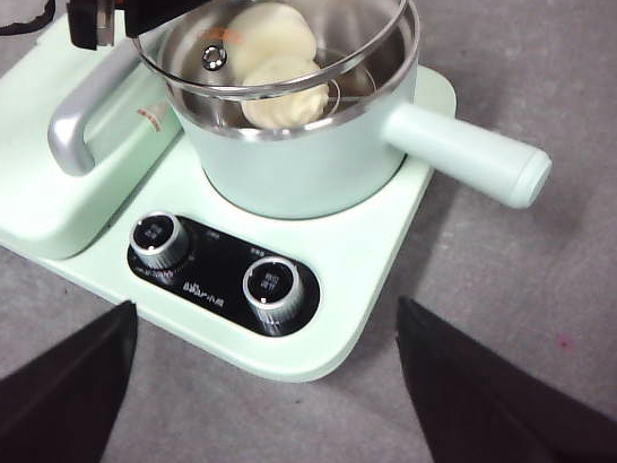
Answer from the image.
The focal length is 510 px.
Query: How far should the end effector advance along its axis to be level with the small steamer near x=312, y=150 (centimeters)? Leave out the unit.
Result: 16.1
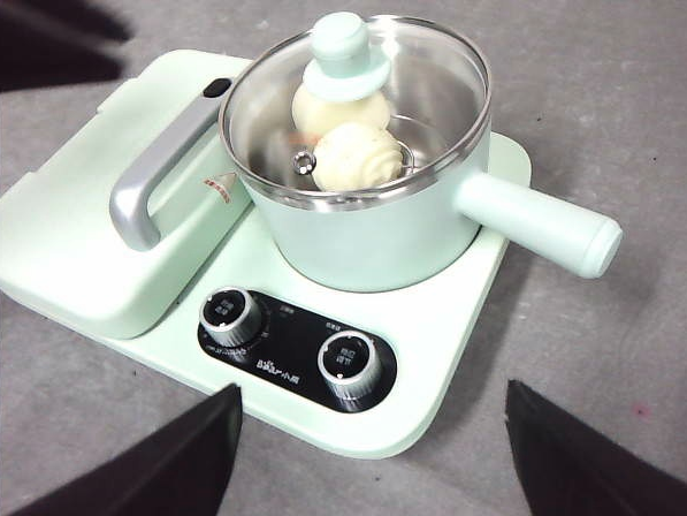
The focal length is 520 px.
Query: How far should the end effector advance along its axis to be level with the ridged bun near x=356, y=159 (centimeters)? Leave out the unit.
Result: 21.0
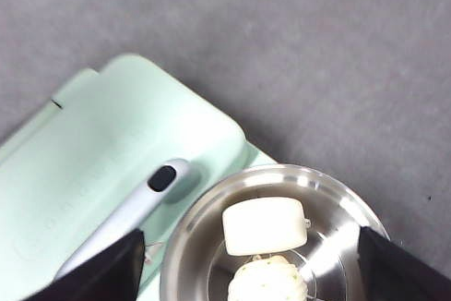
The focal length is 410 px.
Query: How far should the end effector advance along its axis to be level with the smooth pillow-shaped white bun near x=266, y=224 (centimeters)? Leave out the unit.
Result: 15.2
